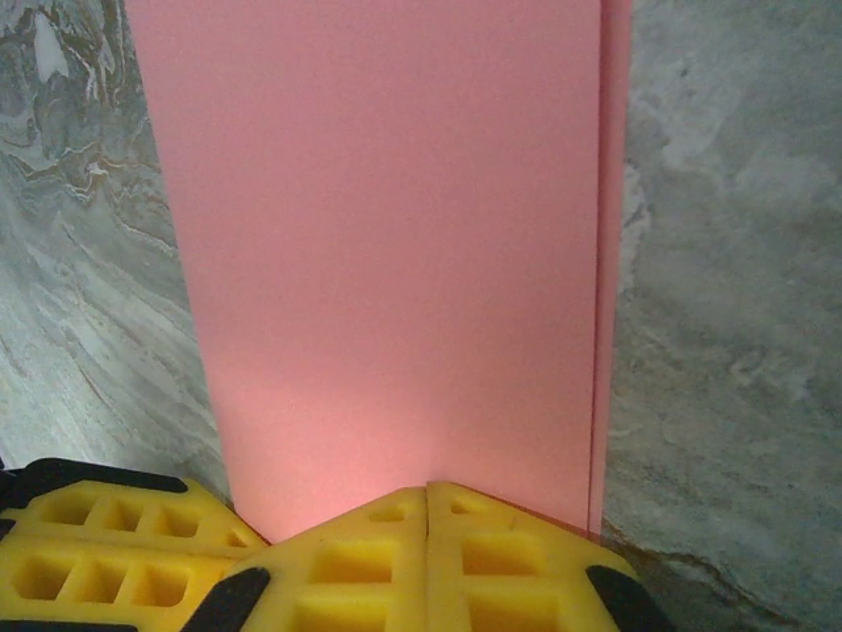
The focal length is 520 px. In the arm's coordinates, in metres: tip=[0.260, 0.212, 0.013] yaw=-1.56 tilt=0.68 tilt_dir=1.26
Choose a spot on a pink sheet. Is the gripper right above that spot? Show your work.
Pink sheet: at (382, 165)
Going straight down, the gripper lands at: (435, 505)
Error right in the picture ≈ -0.007 m
Error up in the picture ≈ 0.060 m
Picture right, in the arm's axes = (cos(yaw), sin(yaw)) = (cos(-1.56), sin(-1.56)) = (0.011, -1.000)
Picture up, in the arm's axes = (-sin(yaw), cos(yaw)) = (1.000, 0.011)
Move = error right × picture right + error up × picture up = -0.007 × (0.011, -1.000) + 0.060 × (1.000, 0.011) = (0.060, 0.008) m
Goal = tip + move = (0.260, 0.212) + (0.060, 0.008) = (0.320, 0.220) m
Length of the move = √(0.060² + 0.008²) = 0.061 m
Lined up (within 0.02 m)? 0.061 ≥ 0.02, so no
